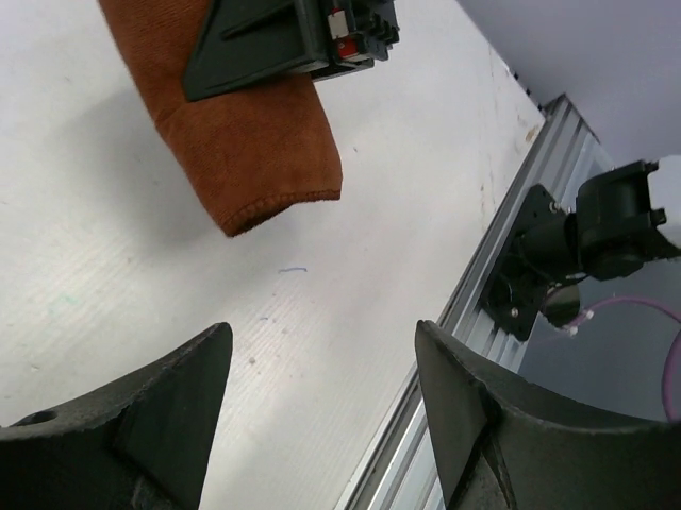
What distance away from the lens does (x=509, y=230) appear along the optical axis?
0.462 meters

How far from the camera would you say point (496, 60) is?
0.551 metres

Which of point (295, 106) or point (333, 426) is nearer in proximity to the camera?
point (295, 106)

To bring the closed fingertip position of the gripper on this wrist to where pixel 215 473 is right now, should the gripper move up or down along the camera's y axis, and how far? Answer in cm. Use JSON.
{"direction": "down", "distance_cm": 11.1}

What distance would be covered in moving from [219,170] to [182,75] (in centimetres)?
5.0

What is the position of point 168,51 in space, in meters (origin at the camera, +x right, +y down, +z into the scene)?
(-0.085, -0.098, 0.195)

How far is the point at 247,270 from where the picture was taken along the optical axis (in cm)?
30.3

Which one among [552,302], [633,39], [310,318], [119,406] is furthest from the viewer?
[633,39]

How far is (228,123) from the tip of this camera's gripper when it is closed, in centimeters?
11.2

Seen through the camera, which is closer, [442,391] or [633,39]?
[442,391]

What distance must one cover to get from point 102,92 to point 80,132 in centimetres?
3.4

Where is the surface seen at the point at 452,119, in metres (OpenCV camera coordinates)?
(0.120, -0.158, 0.471)

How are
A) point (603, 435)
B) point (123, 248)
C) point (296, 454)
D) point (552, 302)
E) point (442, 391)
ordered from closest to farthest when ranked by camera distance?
point (603, 435) < point (442, 391) < point (123, 248) < point (296, 454) < point (552, 302)

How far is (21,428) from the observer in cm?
6.4

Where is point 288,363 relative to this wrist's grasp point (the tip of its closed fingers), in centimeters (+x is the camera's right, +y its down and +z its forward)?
(-3.4, 5.2, 15.4)

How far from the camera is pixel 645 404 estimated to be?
1.713 feet

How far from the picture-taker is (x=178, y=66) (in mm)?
198

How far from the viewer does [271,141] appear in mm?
200

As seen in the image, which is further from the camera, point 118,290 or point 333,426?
point 333,426

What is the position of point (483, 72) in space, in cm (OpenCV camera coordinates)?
(17.4, -23.8, 52.7)

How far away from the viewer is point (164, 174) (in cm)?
28.9

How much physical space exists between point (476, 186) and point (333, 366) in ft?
0.873

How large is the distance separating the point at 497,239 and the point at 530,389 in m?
0.391

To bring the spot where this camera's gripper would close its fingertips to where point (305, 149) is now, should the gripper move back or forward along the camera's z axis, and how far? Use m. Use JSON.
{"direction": "forward", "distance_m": 0.059}

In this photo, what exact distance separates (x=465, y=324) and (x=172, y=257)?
27.0 cm

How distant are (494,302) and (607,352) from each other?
208mm

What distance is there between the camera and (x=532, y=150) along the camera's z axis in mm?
550
